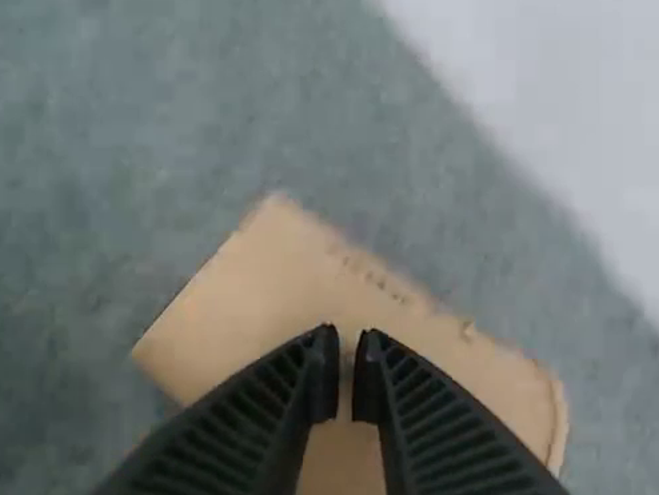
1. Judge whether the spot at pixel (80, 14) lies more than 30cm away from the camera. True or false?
False
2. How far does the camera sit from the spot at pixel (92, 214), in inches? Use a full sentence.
Looking through the camera, the spot at pixel (92, 214) is about 6.3in away.
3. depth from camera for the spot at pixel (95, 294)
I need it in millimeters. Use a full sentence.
The spot at pixel (95, 294) sits 156mm from the camera.
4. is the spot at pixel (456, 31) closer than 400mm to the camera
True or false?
True
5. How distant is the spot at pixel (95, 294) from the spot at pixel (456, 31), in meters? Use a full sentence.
A string stretched from the spot at pixel (456, 31) to the spot at pixel (95, 294) would measure 0.155m.
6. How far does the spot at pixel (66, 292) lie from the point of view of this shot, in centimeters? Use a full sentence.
The depth of the spot at pixel (66, 292) is 15.3cm.
